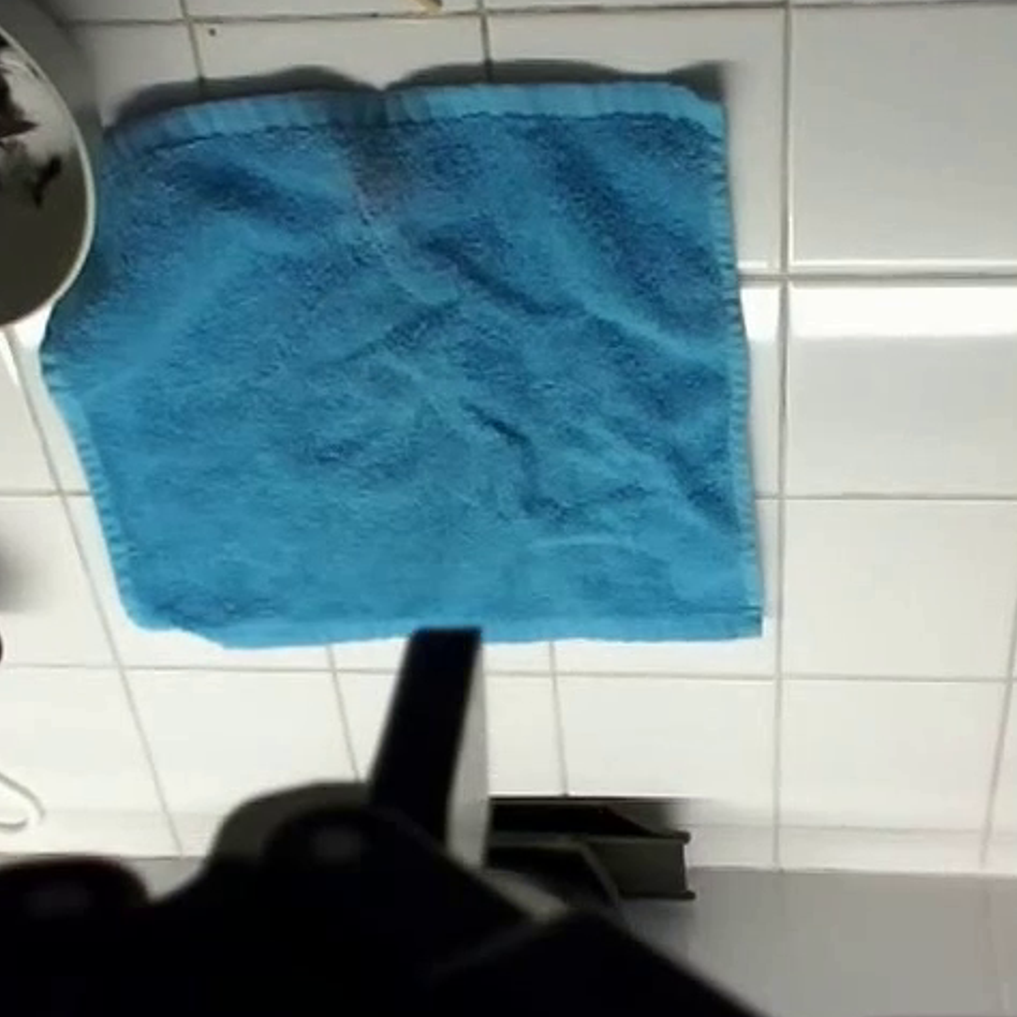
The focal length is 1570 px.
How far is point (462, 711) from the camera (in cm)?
14.0
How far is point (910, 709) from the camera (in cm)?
78.6
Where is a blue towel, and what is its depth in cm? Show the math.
Location: (395, 352)
Opposite edges: (46, 376), (745, 358)
Apparent size = sqrt((745 - 46)**2 + (376 - 358)**2) = 699 px
Real size ~ 30.1 cm
Distance from the camera = focal length * real size / apparent size = 1570 * 30.1 / 699 = 67.6 cm
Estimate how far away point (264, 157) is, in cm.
61.6
